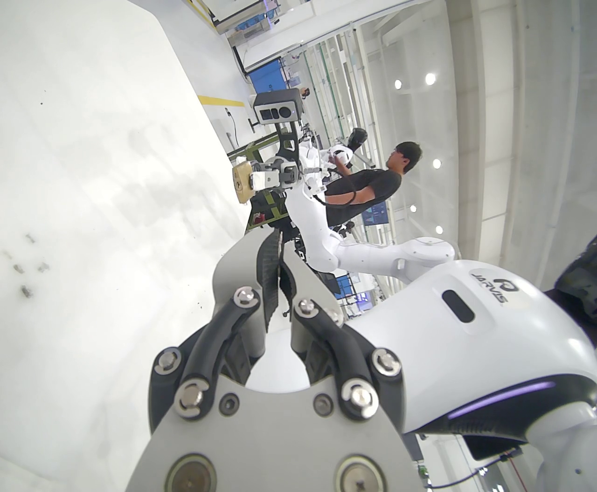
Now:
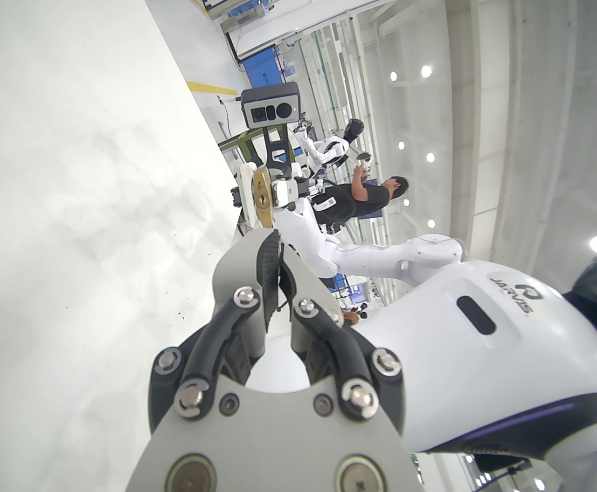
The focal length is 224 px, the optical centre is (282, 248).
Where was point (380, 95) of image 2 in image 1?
[385, 103]
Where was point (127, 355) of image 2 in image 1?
[158, 332]
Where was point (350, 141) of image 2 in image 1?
[354, 150]
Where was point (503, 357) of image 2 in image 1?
[480, 341]
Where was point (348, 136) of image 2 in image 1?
[352, 145]
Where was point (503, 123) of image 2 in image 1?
[507, 128]
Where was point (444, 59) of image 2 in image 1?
[447, 66]
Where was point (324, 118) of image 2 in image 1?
[329, 126]
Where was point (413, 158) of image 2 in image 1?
[420, 164]
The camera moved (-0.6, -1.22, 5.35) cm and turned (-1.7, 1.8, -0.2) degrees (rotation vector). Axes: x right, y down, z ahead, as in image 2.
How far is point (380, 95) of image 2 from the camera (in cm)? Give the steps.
Match in image 1: (385, 103)
Lens distortion: too large to triangulate
Depth ~ 460.0 cm
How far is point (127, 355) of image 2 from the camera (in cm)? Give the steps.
Match in image 1: (158, 332)
Lens distortion: too large to triangulate
Depth ~ 22.0 cm
